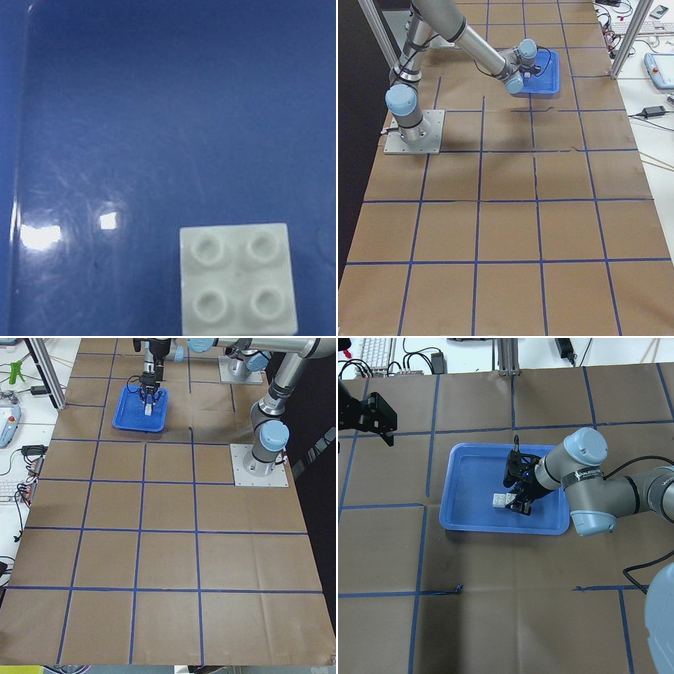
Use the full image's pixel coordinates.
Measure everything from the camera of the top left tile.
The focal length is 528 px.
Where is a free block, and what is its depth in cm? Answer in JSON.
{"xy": [237, 279], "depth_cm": 15.2}
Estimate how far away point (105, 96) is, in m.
0.198
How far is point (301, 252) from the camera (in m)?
0.175
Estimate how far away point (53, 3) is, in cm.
21.4
